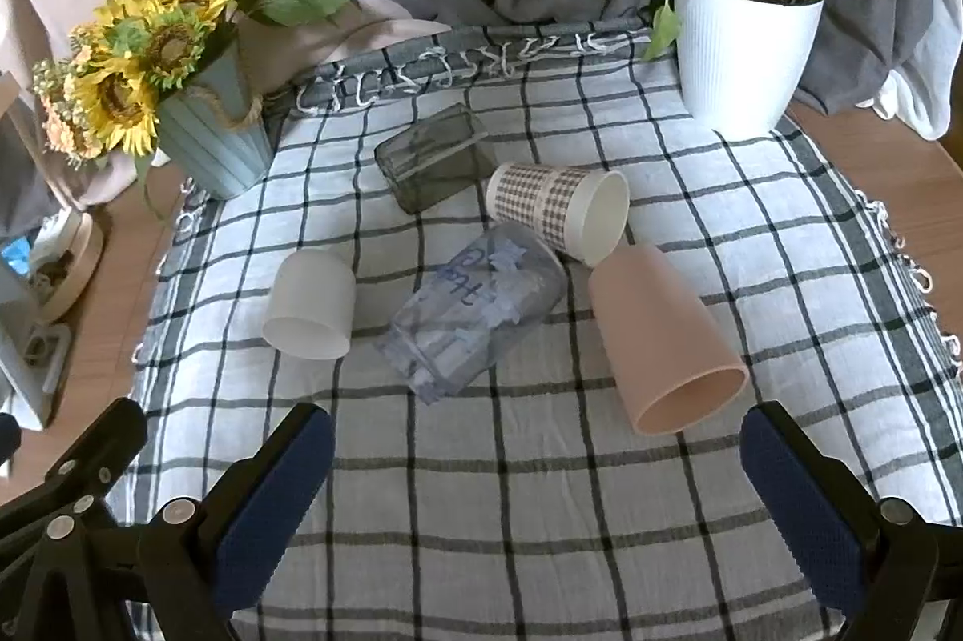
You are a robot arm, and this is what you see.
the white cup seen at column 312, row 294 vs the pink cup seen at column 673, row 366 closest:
the pink cup
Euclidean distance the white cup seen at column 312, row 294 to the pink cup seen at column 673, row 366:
0.238 m
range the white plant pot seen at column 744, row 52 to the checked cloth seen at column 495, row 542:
0.415 m
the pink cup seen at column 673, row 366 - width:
0.065 m
